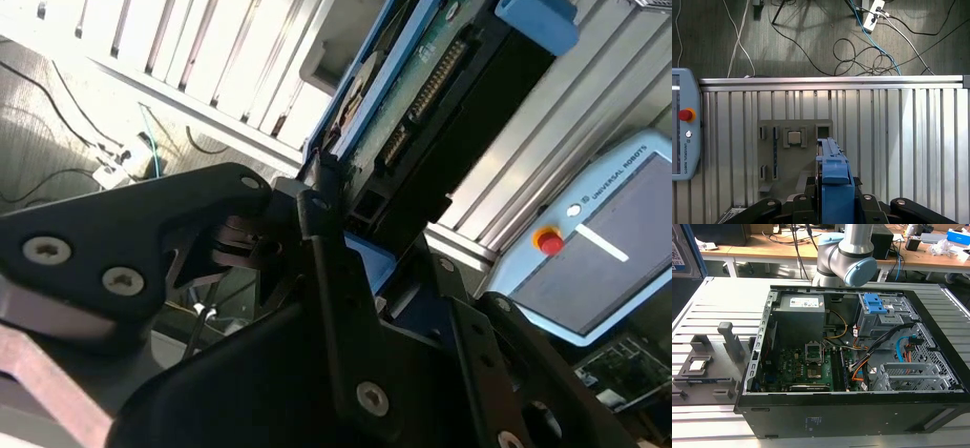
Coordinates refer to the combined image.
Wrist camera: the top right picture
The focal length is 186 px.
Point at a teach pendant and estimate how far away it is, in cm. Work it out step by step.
Position in the image: (684, 131)
Edge pixels: (686, 68), (686, 179)
Size in the image = 179 - 68 = 111 px
True size: about 29.3 cm
Distance = focal length * true size / size in the image = 186 * 29.3 / 111 = 49.1 cm
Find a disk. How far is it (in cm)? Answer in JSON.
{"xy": [835, 179], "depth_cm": 11.9}
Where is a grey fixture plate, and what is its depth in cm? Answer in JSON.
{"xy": [772, 154], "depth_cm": 50.8}
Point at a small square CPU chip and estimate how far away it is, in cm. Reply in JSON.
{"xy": [794, 137], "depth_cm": 49.7}
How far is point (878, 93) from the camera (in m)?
0.52
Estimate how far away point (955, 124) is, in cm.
52.4
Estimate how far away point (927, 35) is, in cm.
137.3
